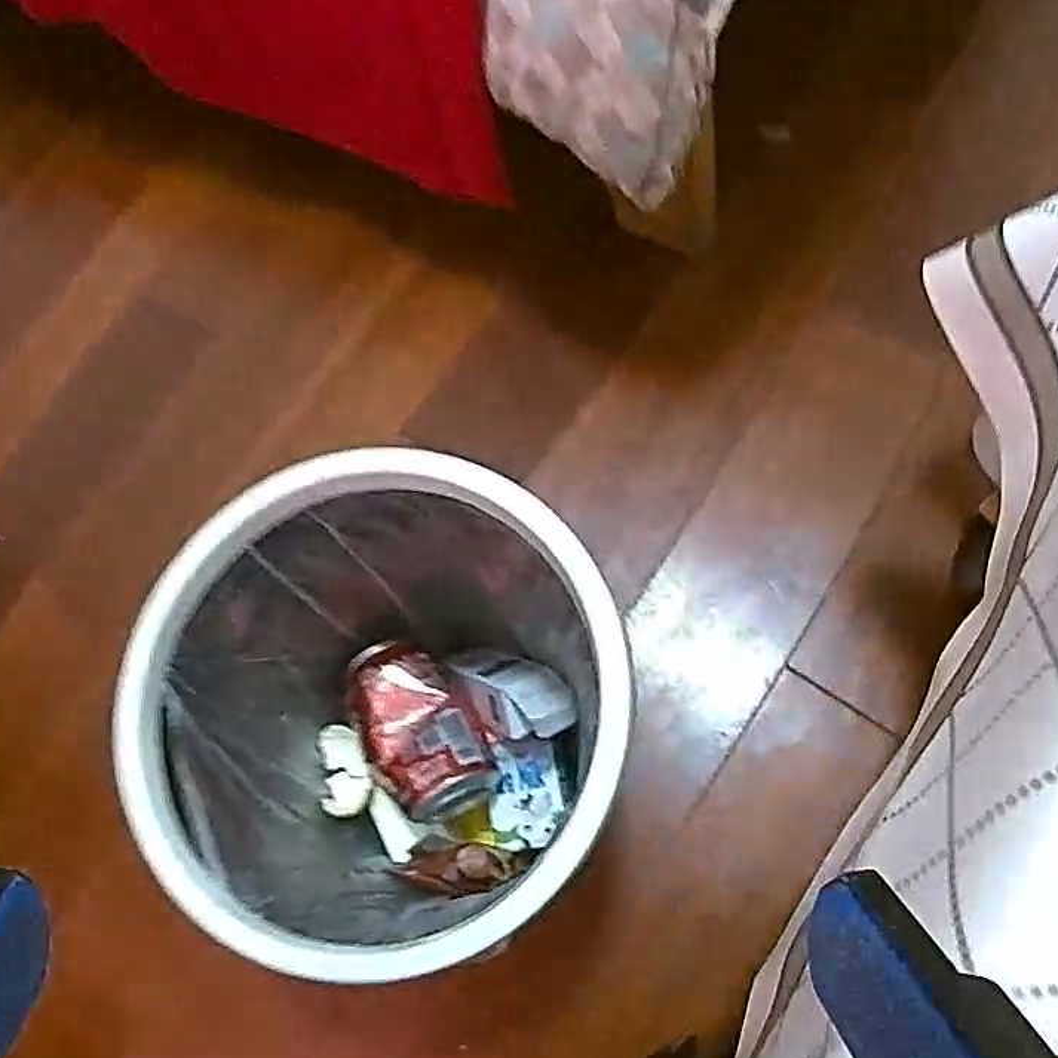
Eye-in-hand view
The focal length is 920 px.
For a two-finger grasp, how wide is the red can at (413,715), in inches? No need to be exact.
Around 3 in across.

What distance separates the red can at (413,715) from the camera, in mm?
Close to 557 mm.

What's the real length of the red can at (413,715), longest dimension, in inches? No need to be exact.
Approximately 5 in.

